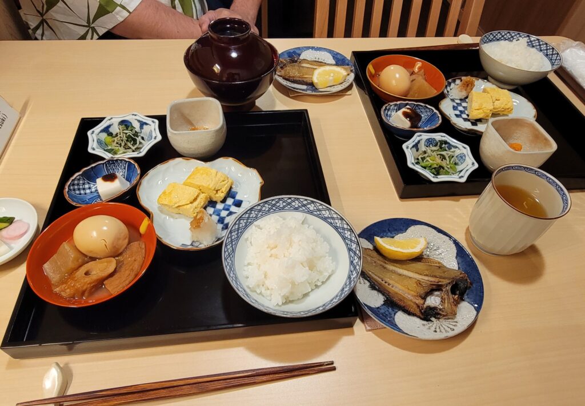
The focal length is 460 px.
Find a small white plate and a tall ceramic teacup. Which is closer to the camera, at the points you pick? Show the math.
Small white plate: at (216, 210), depth ≈ 44.9 cm
Tall ceramic teacup: at (510, 218), depth ≈ 39.1 cm
Comparison: 39.1 < 44.9
Closer to the camera: tall ceramic teacup
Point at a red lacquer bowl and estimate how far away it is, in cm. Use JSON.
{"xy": [66, 233], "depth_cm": 40.1}
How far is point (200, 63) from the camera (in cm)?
49.8
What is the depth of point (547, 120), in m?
0.579
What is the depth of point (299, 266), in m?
0.361
